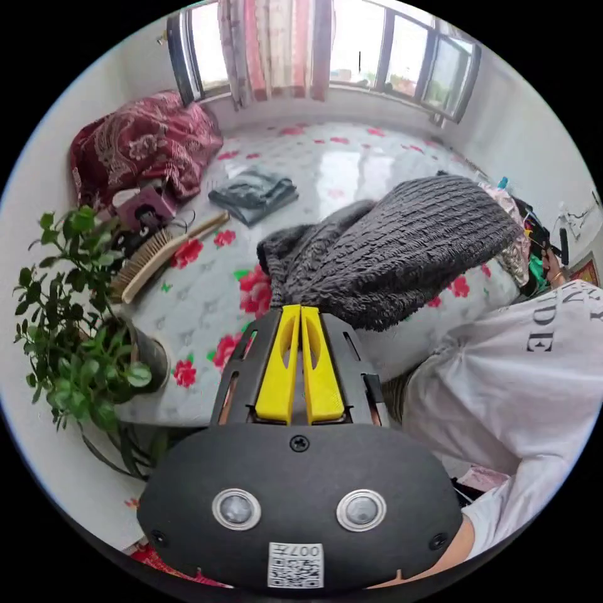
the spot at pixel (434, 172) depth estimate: 785 millimeters.
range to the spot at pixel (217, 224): 553 millimeters.
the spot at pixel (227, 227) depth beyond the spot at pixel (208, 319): 114 millimeters.
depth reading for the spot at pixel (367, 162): 745 millimeters.
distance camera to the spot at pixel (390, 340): 408 millimeters.
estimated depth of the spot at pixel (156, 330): 422 millimeters.
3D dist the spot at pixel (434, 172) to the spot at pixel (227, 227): 1343 millimeters.
